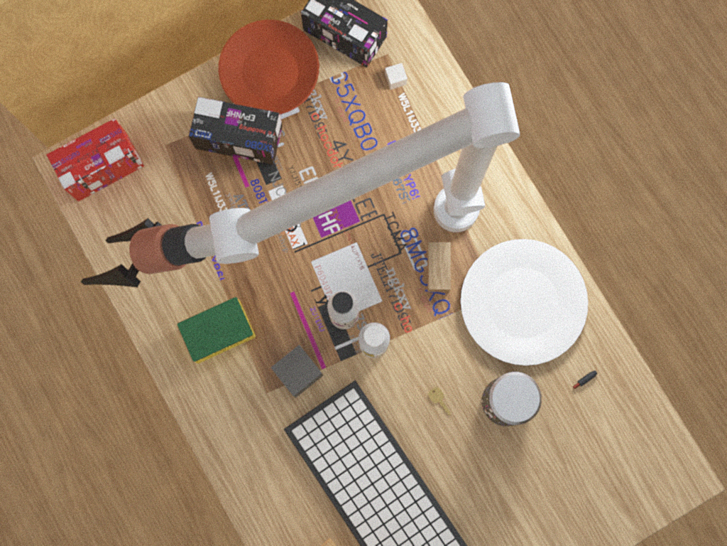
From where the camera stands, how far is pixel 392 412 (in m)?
1.57

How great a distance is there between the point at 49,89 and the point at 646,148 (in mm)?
1492

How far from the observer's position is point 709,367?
2.51 m

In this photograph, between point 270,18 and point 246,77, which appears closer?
point 246,77

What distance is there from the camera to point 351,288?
5.269ft

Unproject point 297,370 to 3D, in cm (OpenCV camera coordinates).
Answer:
(-9.7, 14.2, 153.2)

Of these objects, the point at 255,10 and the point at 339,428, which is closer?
the point at 339,428

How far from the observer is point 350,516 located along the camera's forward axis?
1.54m

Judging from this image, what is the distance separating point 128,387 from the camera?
8.226 ft

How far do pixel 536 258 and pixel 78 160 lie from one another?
70.7 centimetres

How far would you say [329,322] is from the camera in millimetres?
1597

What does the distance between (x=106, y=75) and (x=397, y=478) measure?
34.38 inches

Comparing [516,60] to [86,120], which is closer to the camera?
[86,120]

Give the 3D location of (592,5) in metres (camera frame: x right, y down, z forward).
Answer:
(0.585, -0.682, 2.667)

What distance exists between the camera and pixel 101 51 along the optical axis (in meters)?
1.75

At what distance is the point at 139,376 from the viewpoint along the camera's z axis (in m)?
2.51

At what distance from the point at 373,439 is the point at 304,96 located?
0.54 metres
